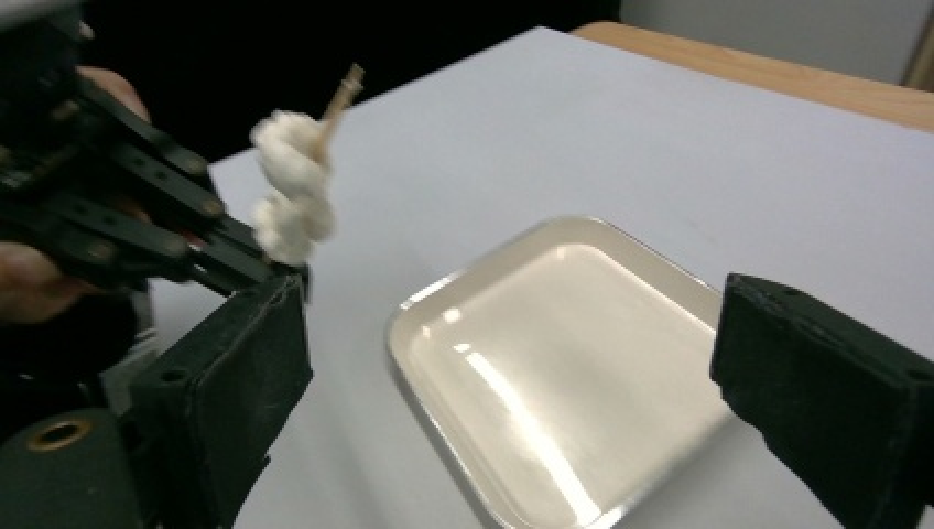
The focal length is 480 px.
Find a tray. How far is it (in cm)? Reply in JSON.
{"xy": [551, 353], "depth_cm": 24.7}
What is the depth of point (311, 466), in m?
0.23
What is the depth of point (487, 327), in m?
0.27
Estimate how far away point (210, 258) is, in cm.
17.3
